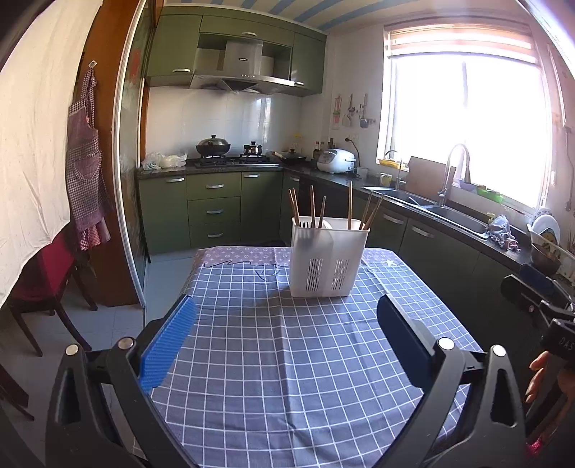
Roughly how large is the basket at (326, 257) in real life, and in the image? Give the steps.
Actual size ≈ 16.7 cm
Opposite edges: (327, 296), (331, 218)
Size in the image = √((331 − 327)² + (296 − 218)²) = 78 px
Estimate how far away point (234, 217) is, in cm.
197.0
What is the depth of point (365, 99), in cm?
165.5
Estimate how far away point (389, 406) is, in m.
0.220
